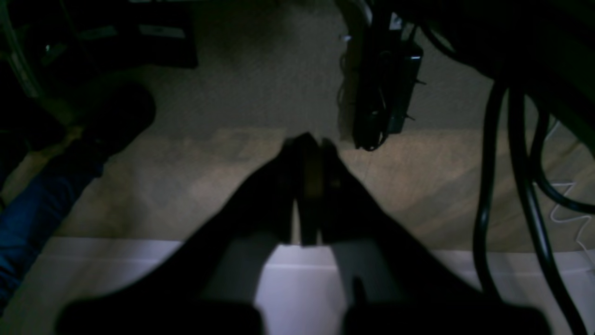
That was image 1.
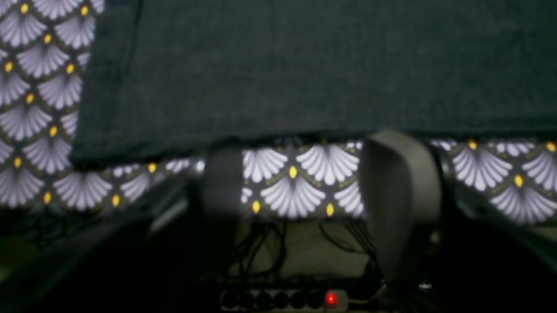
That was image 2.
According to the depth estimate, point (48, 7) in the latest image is 22.8 centimeters from the camera.
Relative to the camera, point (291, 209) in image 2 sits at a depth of 16.8 centimeters.
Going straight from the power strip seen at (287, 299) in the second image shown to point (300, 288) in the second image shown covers 3.8 centimeters.
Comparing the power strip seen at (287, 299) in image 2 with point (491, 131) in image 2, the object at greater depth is the power strip seen at (287, 299) in image 2.
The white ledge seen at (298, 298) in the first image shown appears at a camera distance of 106.3 centimeters.
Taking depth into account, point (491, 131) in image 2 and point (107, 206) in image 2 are 20.3 centimeters apart.
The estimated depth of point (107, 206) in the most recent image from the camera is 18.7 centimeters.
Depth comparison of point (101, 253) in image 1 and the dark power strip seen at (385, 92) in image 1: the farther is point (101, 253) in image 1.
